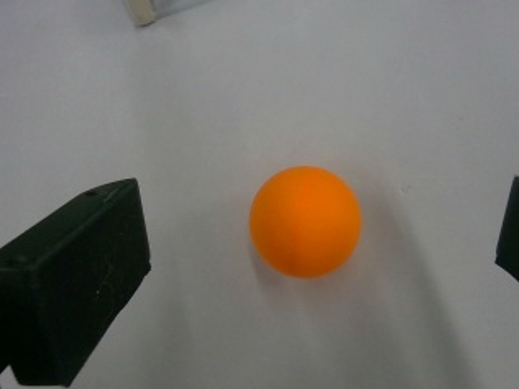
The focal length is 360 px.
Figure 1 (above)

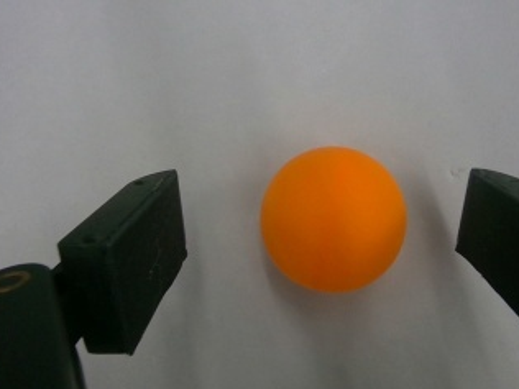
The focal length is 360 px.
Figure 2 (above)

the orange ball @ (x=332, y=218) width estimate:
39 mm
